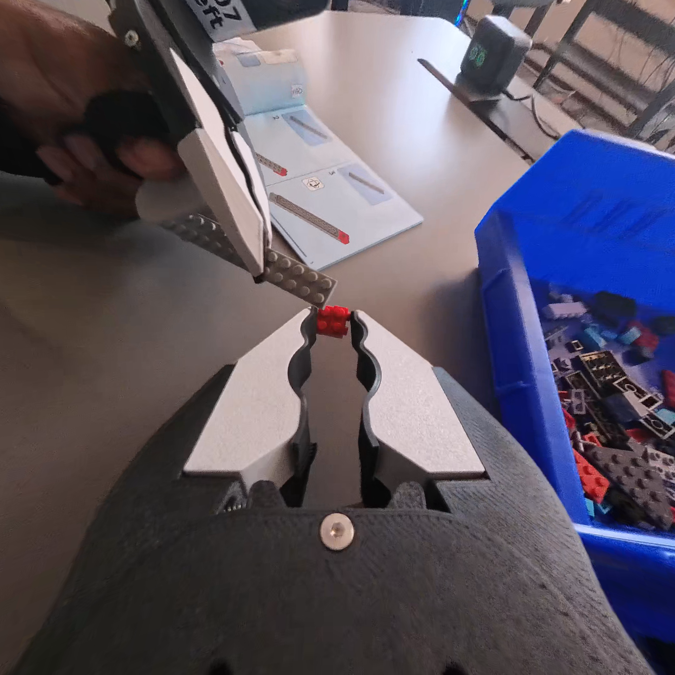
Operator: How far does the point at (658, 76) lie from the point of view of this shot? (in cm) Round it. Answer in JSON.
Robot: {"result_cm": 184}
Operator: Distance of the point at (525, 66) relative to the point at (55, 123)? (in cm) Round it. Answer in JSON.
Robot: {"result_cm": 418}
Operator: Checking: how far is the point at (302, 165) from my camera right now? (in cm) Round it. Answer in JSON.
Robot: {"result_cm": 27}
Operator: Is the point at (55, 123) in front of the point at (401, 233), as seen from the camera? Answer in JSON.
Robot: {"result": true}
Operator: How much distance separates the camera from the point at (643, 423)? (in cm) Round it. Answer in JSON.
Robot: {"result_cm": 19}
Operator: is the point at (404, 276) closer than 16 centimetres to the camera
Answer in JSON.
Robot: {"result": false}
